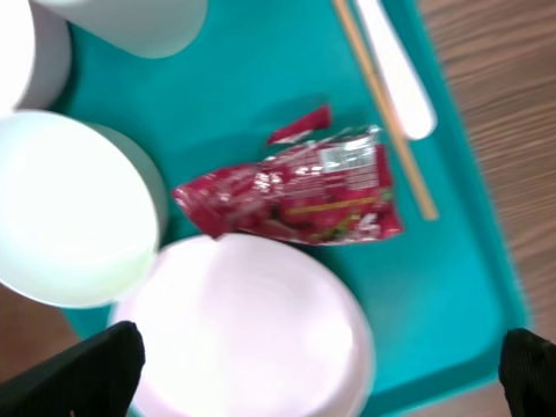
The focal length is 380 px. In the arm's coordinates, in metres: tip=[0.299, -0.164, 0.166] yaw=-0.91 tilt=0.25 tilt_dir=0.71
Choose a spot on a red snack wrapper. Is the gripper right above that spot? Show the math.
Red snack wrapper: at (311, 197)
Spot straight below the gripper: (325, 215)
Offset right in the picture ≈ -0.009 m
Offset up in the picture ≈ 0.012 m
Picture right, in the arm's axes = (cos(yaw), sin(yaw)) = (cos(-0.91), sin(-0.91)) = (0.614, -0.790)
Picture up, in the arm's axes = (-sin(yaw), cos(yaw)) = (0.790, 0.614)
Move = offset right × picture right + offset up × picture up = -0.009 × (0.614, -0.790) + 0.012 × (0.790, 0.614) = (0.004, 0.014) m
Target = tip + move = (0.299, -0.164) + (0.004, 0.014) = (0.303, -0.150) m
Length of the move = √(0.004² + 0.014²) = 0.015 m
Lined up (within 0.02 m)? 0.015 < 0.02, so yes
